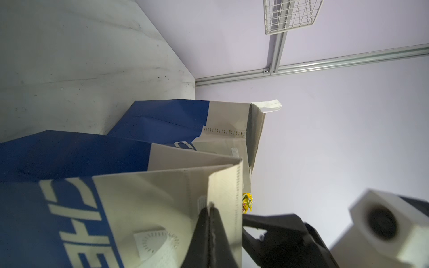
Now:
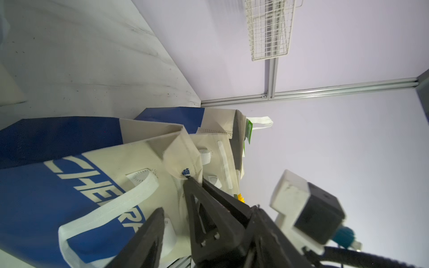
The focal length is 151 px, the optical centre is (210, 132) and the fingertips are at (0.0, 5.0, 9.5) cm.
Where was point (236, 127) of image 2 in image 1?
[250, 124]
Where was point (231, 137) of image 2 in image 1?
[245, 138]
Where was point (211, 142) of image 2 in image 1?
[223, 148]
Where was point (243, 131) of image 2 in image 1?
[259, 128]
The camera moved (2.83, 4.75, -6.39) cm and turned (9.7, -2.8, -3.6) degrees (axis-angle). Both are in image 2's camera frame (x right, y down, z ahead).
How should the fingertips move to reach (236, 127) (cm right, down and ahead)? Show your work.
Same point in image 1: (250, 124)
Lens distortion: small
With the camera's turn undone = (250, 124) rotated by (-9.7, 2.8, 3.6) degrees = (258, 153)
Shift in y = 153 - 127 = 26 px
Pixels from centre = 153 - 132 = 21 px
Depth = (focal length × move down - pixels from centre × move ahead) / shift = (151 × 4.75 - 21 × (-6.39)) / 26 = (717.25 - (-134.19)) / 26 = 851.44 / 26 = 32.7 cm
Right of the camera ≈ 5.6 cm
Down from the camera ≈ -0.9 cm
Offset = (right, down, depth) - fingertips = (5.6, -0.9, 32.7) - (0.0, 5.0, 9.5) = (5.6, -5.9, 23.2) cm
Would the fingertips close on that exact spot? no
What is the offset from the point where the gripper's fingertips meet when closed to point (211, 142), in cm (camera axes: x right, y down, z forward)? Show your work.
Same point in image 1: (223, 148)
Lens distortion: small
With the camera's turn undone = (223, 148) rotated by (-9.7, 2.8, 3.6) degrees = (229, 176)
Shift in y = 176 - 142 = 34 px
Pixels from centre = 176 - 132 = 44 px
Depth = (focal length × move down - pixels from centre × move ahead) / shift = (151 × 4.75 - 44 × (-6.39)) / 34 = (717.25 - (-281.16)) / 34 = 998.41 / 34 = 29.4 cm
Right of the camera ≈ 0.0 cm
Down from the camera ≈ 1.8 cm
Offset = (right, down, depth) - fingertips = (0.0, 1.8, 29.4) - (0.0, 5.0, 9.5) = (0.0, -3.2, 19.9) cm
Would the fingertips close on that exact spot? no
